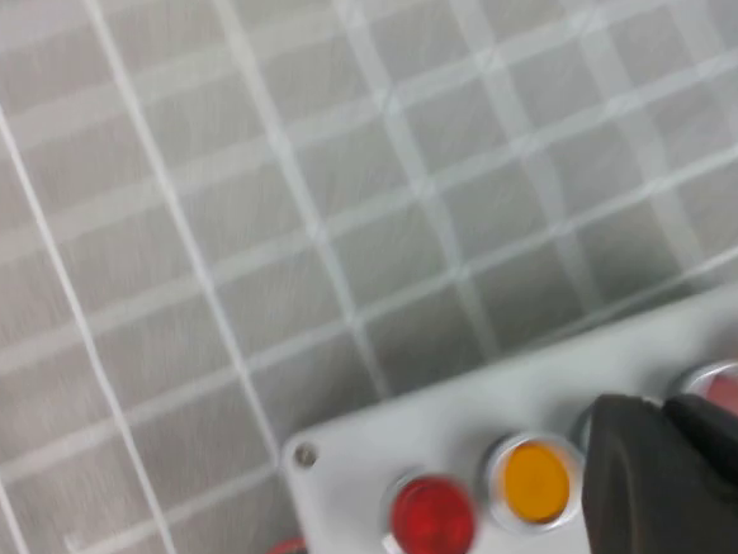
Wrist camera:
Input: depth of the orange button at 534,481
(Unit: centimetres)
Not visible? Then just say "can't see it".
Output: Depth: 25 cm.
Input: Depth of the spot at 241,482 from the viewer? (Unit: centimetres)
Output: It's about 31 cm away.
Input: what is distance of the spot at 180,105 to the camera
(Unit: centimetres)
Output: 34 cm.
